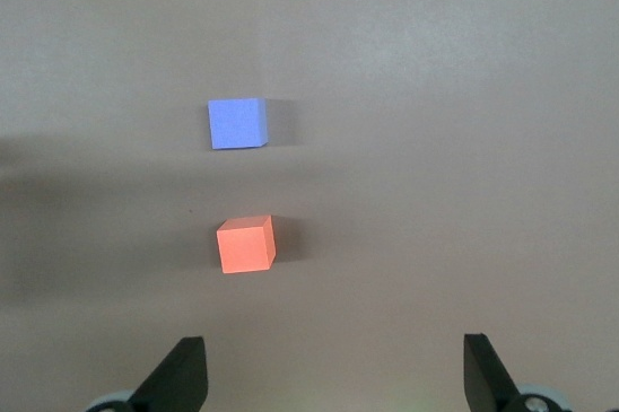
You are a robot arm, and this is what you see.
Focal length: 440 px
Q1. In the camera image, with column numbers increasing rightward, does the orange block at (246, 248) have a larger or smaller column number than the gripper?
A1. smaller

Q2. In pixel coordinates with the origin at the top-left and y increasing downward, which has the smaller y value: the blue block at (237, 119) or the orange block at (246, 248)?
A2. the blue block

